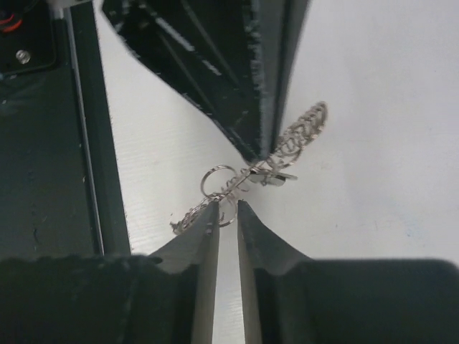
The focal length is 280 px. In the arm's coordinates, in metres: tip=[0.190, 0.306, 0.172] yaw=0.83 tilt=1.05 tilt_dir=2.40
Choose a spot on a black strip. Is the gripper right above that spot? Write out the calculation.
Black strip: pixel (113, 228)
Where the gripper would land: (230, 215)
Offset right in the picture: about -0.128 m
Offset up in the picture: about -0.014 m
Picture right, in the arm's axes = (cos(yaw), sin(yaw)) = (cos(0.83), sin(0.83)) = (0.675, 0.738)
Picture up, in the arm's axes = (-sin(yaw), cos(yaw)) = (-0.738, 0.675)
Move = offset right * picture right + offset up * picture up = -0.128 * (0.675, 0.738) + (-0.014) * (-0.738, 0.675) = (-0.076, -0.104) m
Goal = tip + move = (0.190, 0.306) + (-0.076, -0.104) = (0.114, 0.202) m
Distance to move = sqrt((-0.076)^2 + (-0.104)^2) = 0.129 m
Lined up (within 0.02 m)? 0.129 >= 0.02, so no
